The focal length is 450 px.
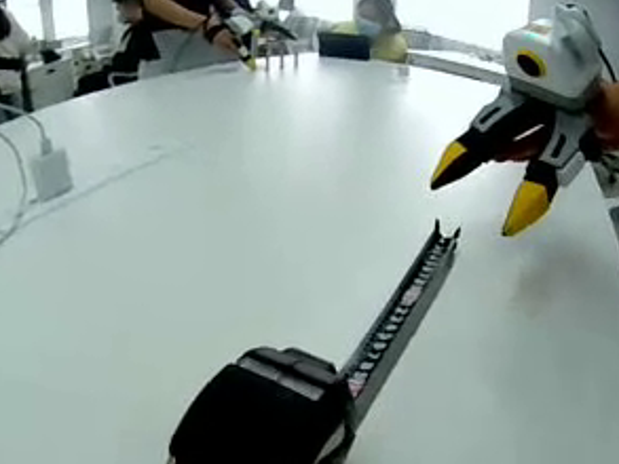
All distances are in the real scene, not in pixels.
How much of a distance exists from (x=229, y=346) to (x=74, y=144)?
571 millimetres

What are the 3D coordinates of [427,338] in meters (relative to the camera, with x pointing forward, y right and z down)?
(0.291, 0.081, 0.069)

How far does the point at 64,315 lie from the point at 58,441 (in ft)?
0.378

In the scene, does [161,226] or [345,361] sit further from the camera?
[161,226]

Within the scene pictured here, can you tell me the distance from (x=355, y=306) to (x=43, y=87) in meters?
3.109

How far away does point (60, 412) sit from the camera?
0.211 meters

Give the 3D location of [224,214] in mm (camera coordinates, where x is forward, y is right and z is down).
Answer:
(435, -82, -19)

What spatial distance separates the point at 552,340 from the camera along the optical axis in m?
0.300

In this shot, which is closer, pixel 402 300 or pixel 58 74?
pixel 402 300

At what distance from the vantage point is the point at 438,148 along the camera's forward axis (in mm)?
717

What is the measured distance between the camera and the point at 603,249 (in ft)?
1.503

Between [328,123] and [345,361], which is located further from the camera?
[328,123]

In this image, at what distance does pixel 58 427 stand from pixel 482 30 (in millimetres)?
5526

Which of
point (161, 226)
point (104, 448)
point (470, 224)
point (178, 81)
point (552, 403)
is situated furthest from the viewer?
point (178, 81)

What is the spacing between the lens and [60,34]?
524.9 centimetres

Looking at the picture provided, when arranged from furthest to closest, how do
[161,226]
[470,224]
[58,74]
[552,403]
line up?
1. [58,74]
2. [470,224]
3. [161,226]
4. [552,403]

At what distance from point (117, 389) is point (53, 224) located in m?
0.257

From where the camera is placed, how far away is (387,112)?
924mm

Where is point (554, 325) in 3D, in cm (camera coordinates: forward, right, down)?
(31.6, 19.8, 6.4)

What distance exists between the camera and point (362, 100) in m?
1.034

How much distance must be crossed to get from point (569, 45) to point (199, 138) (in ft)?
1.756

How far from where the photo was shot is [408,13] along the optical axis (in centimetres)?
492.1

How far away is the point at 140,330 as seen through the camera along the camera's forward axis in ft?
0.915
